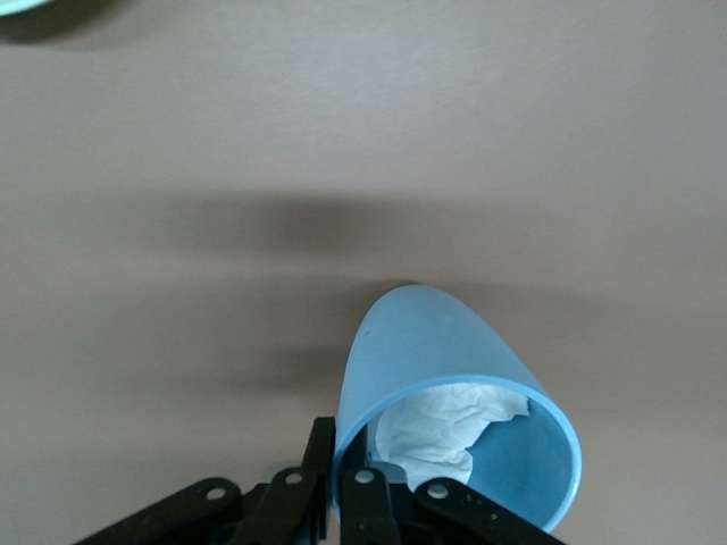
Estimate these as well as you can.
What's the camera depth reading for the surface at column 704, row 118? Roughly is fine.
226 mm.
Depth ordering question: the surface at column 149, row 206 in front of the surface at column 591, row 362 relative to the camera?
Yes.
Could you estimate how far the surface at column 47, row 492 is from the camera? Roughly is fine.
279 mm.
In three-dimensional space, how far apart are the surface at column 249, row 200 and the surface at column 149, row 206? Roughly is fine.
52 mm.
Depth-wise, which is further back, the surface at column 394, row 513 or the surface at column 249, row 200?
The surface at column 249, row 200.
Is the surface at column 496, row 517 at less than 170 mm from the camera?
Yes.
